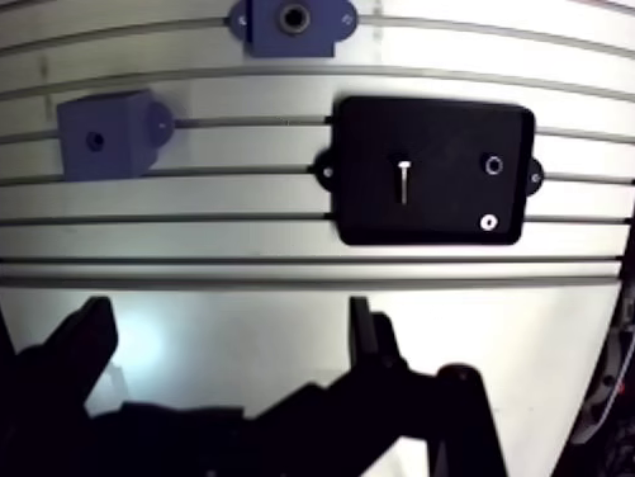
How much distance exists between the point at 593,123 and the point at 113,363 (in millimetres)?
638

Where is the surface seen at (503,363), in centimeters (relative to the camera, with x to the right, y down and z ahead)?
(23.6, 15.7, 56.9)

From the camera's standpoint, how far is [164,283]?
527 millimetres

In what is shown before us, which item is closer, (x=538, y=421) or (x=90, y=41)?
(x=90, y=41)

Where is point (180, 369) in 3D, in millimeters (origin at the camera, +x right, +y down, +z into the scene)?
(-168, 160, 564)

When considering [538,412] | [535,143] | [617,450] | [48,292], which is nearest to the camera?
[535,143]

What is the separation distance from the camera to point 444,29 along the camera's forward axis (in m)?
0.43

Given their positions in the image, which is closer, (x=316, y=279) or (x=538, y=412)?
(x=316, y=279)

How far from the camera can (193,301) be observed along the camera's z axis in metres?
0.53

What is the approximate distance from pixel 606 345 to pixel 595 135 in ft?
0.98

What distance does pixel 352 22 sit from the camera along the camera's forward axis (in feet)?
1.38

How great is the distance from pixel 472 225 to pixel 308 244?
0.18 meters

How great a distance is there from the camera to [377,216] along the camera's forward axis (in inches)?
19.62

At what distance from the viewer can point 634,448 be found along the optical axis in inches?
71.58

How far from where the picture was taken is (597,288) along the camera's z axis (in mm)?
531

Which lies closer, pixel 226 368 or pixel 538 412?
pixel 226 368

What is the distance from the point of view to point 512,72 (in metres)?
0.45

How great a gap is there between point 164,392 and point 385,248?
33.3cm

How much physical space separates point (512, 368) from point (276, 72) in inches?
17.81

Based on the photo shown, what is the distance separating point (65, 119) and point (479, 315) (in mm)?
487

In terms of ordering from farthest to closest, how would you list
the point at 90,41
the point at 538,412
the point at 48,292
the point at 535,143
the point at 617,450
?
1. the point at 617,450
2. the point at 538,412
3. the point at 48,292
4. the point at 535,143
5. the point at 90,41

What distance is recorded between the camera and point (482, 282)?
53.4 cm

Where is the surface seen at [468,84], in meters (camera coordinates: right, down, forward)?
(0.150, -0.154, 0.452)
